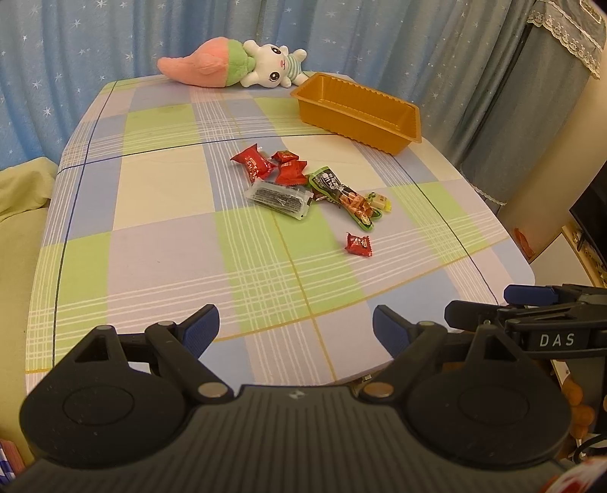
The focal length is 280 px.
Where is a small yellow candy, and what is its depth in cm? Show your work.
Location: (380, 200)
Opposite edges: (364, 196), (391, 207)
Span in the image = √((391 − 364)² + (207 − 196)²) = 29 px
Physical span ≈ 4.7 cm
Depth = focal length × physical span ÷ span in the image = 280 × 4.7 ÷ 29 = 45.4 cm
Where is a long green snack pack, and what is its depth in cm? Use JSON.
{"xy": [343, 197], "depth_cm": 39.5}
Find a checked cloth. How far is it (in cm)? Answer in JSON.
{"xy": [171, 246], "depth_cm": 32.8}
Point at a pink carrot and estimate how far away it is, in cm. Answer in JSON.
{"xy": [235, 66], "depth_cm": 56.8}
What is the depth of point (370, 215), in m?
0.41
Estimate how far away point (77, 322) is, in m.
0.24
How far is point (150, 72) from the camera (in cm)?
69.1
